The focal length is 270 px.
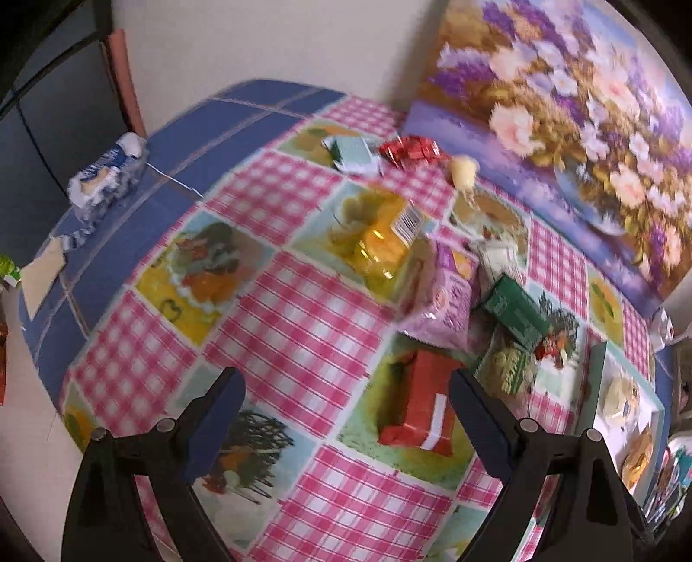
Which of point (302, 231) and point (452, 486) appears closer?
point (452, 486)

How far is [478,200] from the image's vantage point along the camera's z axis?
0.306 m

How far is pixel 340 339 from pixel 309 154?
250 millimetres

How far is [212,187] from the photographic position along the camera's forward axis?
279 mm

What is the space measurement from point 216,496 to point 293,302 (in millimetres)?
179

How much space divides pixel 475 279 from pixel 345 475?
0.716ft

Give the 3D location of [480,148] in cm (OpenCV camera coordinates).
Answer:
(19.4, -21.3, 30.3)

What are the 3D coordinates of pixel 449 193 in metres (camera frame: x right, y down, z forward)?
(0.133, -0.131, 0.303)

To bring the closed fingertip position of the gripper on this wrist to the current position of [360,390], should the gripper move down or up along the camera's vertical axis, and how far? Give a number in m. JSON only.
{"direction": "down", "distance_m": 0.037}

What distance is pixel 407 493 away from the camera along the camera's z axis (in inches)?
6.35

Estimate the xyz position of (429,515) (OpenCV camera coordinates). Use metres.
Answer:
(0.068, 0.175, 0.152)

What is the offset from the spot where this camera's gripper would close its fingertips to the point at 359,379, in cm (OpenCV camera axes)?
(1.2, 3.0, 7.0)

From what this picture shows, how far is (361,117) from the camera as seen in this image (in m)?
0.375

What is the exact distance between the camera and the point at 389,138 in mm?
350

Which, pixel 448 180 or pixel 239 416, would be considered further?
pixel 448 180

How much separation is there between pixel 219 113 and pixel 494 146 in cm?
47.4

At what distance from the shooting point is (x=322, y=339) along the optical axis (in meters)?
0.212

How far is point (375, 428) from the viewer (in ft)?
0.605

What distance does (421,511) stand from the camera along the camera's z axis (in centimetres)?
15.4

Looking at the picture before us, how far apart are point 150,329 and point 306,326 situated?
15.1 cm

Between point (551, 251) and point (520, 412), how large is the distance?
0.231 m

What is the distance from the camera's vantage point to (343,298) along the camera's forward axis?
0.229 metres

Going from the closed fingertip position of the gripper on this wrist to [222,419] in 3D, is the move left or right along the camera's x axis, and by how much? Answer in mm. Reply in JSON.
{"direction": "left", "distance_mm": 43}

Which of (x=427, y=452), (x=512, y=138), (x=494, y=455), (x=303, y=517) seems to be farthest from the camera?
(x=512, y=138)

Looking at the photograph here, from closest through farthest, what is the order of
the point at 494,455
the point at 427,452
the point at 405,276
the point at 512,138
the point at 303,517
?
the point at 494,455 < the point at 303,517 < the point at 427,452 < the point at 405,276 < the point at 512,138

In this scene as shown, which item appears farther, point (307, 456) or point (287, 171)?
point (287, 171)

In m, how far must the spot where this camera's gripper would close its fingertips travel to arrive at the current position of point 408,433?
0.082
